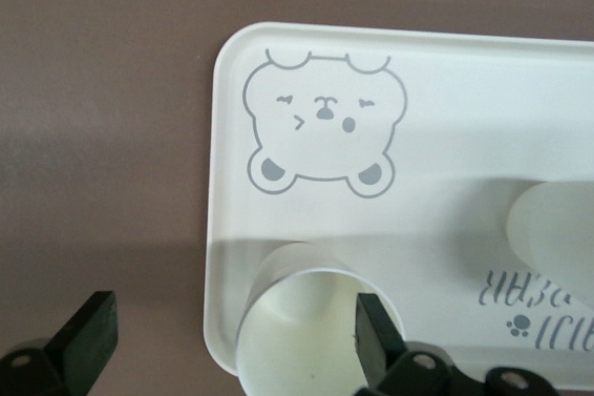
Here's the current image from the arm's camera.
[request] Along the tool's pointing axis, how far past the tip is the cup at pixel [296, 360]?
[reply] 2.4 inches
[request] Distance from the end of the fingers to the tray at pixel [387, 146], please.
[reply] 5.9 inches
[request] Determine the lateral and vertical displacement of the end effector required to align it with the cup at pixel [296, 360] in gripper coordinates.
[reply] right: 1.2 inches and down: 2.2 inches
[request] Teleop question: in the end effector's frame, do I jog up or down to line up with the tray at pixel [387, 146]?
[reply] up
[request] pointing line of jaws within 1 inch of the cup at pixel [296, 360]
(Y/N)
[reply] N
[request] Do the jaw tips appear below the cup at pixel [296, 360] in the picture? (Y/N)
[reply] N
